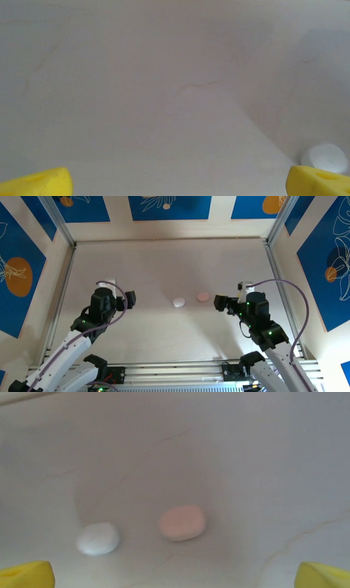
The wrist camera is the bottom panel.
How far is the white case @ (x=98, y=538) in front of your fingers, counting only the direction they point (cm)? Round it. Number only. 20
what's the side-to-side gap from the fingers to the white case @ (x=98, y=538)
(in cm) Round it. left: 10
